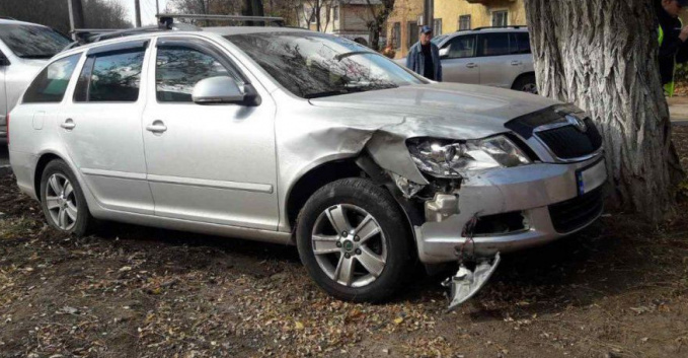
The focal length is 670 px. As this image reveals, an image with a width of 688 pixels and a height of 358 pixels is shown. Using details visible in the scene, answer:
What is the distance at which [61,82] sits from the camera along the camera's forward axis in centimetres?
545

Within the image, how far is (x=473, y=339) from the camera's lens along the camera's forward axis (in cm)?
334

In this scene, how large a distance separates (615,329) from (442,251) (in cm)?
94

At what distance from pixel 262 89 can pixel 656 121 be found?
108 inches

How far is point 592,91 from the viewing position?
4.78m

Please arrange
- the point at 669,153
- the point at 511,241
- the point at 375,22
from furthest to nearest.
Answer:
1. the point at 375,22
2. the point at 669,153
3. the point at 511,241

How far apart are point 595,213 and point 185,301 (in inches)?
99.2

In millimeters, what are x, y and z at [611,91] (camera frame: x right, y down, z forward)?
(1884, -614, 4680)

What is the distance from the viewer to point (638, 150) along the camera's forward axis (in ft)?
15.2

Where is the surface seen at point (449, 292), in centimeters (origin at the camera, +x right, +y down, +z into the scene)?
(61, 66, 387)

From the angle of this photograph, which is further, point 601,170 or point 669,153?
point 669,153

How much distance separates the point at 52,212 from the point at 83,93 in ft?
3.52

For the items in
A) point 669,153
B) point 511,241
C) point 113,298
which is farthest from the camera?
point 669,153

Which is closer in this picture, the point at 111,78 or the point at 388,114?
the point at 388,114

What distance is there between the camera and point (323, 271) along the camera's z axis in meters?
3.89

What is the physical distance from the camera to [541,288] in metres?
3.88

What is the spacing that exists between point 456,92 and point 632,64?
133 centimetres

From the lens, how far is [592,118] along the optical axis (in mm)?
4797

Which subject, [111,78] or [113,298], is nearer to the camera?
[113,298]

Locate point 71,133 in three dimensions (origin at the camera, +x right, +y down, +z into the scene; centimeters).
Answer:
(-210, -35, 515)

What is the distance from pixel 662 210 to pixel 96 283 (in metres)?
3.91

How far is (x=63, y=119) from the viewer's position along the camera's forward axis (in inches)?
206

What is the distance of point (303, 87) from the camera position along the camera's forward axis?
13.9 feet
